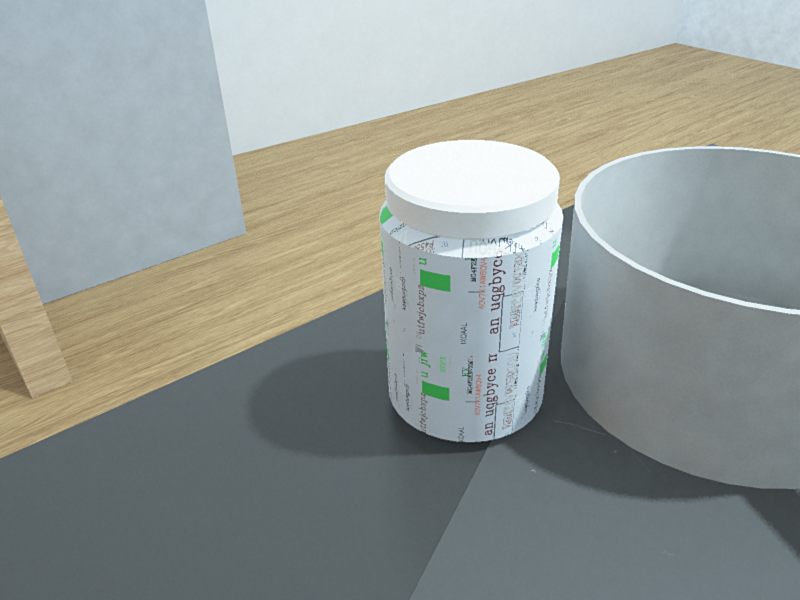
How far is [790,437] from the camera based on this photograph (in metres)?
0.28

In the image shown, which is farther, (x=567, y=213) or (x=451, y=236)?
(x=567, y=213)

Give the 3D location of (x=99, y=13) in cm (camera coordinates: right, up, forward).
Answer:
(-74.1, 70.6, 167.6)

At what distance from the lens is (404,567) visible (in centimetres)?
27.7

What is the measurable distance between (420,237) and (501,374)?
7.5cm

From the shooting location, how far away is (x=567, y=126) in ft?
9.68

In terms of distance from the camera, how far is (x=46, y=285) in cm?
187.8

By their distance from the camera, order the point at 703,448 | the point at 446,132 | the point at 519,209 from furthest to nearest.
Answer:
the point at 446,132
the point at 703,448
the point at 519,209

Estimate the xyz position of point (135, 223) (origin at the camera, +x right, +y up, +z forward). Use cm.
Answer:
(-76.3, 22.1, 196.1)

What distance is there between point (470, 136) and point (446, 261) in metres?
2.72

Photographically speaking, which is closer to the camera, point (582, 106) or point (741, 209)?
point (741, 209)

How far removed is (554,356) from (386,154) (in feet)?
8.02

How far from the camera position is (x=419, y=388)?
12.46 inches

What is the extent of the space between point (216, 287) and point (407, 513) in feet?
5.69

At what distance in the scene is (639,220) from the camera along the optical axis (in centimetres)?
40.5

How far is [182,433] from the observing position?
1.132ft

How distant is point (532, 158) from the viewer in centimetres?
29.8
